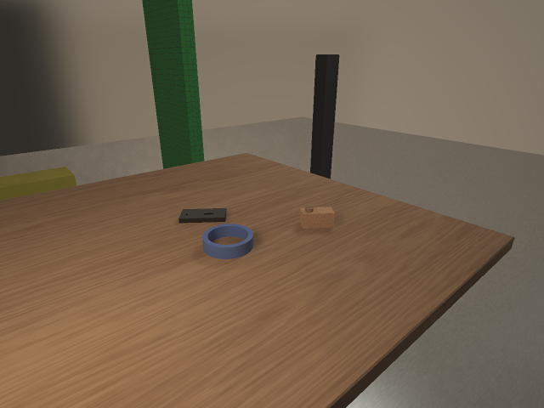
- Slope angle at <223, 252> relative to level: 90°
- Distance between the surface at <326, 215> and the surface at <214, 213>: 0.25 meters
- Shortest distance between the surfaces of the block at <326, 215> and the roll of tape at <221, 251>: 0.12 meters
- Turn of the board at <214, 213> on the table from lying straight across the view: 4°
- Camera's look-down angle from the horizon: 23°
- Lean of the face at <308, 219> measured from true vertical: 0°
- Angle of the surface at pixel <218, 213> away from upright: 88°
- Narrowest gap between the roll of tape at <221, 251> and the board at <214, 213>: 0.06 meters
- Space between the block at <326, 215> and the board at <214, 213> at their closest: 0.16 meters
